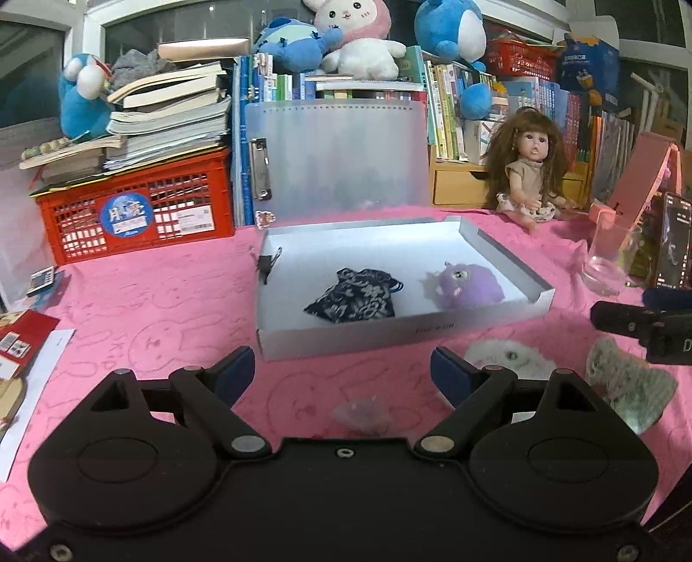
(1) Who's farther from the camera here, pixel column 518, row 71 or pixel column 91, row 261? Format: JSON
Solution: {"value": "pixel column 518, row 71"}
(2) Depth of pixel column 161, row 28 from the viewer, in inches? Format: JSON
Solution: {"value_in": 20.8}
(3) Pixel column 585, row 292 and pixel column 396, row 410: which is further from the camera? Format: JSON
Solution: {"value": "pixel column 585, row 292"}
